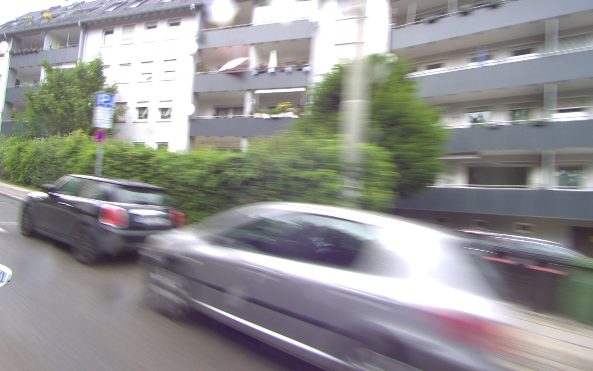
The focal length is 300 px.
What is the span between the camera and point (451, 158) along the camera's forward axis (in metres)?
14.9

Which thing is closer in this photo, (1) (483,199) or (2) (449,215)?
(1) (483,199)

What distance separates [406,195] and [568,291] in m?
5.84

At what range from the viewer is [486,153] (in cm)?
1452

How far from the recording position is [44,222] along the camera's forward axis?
228 inches

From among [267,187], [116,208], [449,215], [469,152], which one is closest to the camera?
[116,208]

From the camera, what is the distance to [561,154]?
13.6 meters

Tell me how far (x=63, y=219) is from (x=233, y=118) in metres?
14.1

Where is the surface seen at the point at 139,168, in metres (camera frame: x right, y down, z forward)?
(-5.91, -0.89, 11.36)

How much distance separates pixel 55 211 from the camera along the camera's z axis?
5.71m

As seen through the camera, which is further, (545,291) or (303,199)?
(303,199)

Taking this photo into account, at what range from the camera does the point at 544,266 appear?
17.7 feet

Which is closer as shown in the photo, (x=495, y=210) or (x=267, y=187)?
(x=267, y=187)

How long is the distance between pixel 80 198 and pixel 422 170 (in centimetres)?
840

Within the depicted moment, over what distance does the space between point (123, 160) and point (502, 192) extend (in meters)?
16.0

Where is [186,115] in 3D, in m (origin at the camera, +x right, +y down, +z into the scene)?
(-6.99, -4.69, 19.05)

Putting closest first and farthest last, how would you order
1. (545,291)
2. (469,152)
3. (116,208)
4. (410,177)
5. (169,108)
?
(116,208), (545,291), (410,177), (469,152), (169,108)

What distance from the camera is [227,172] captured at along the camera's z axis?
9.02 m

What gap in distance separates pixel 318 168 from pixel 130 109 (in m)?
19.5

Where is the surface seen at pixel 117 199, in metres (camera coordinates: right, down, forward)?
(-3.02, 0.09, 5.11)

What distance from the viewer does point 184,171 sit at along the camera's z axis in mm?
10007

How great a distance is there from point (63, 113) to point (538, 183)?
82.5 ft

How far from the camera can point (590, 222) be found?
42.3ft
